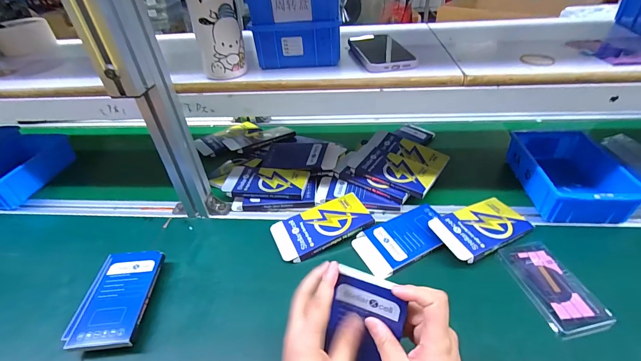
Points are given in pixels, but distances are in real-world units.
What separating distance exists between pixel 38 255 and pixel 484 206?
0.740 m

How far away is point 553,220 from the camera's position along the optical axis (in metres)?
0.504

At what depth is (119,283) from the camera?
1.446ft

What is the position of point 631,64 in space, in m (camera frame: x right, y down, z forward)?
(0.403, -0.150, 0.412)

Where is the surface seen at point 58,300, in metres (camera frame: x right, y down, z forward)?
(-0.379, 0.173, 0.459)

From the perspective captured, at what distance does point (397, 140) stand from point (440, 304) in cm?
42.5

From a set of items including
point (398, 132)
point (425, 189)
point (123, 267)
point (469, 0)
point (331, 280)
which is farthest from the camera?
point (469, 0)

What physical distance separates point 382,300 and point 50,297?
1.578ft

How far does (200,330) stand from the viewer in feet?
1.351

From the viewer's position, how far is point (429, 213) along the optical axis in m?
0.525

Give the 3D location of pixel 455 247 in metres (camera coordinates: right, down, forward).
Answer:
(0.197, 0.098, 0.462)

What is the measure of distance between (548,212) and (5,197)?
3.133ft

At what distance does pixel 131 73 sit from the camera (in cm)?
37.9

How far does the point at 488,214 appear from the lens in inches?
20.18

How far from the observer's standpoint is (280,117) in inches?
34.34

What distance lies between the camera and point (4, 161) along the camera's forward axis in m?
0.693

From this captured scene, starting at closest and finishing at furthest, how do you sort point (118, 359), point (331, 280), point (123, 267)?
point (331, 280) < point (118, 359) < point (123, 267)

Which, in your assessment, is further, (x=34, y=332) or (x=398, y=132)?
(x=398, y=132)

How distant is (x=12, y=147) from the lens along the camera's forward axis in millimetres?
729

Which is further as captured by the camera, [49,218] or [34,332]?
[49,218]

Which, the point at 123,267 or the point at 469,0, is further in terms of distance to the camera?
the point at 469,0

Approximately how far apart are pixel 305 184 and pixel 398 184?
169 millimetres

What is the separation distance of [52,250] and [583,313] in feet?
2.557
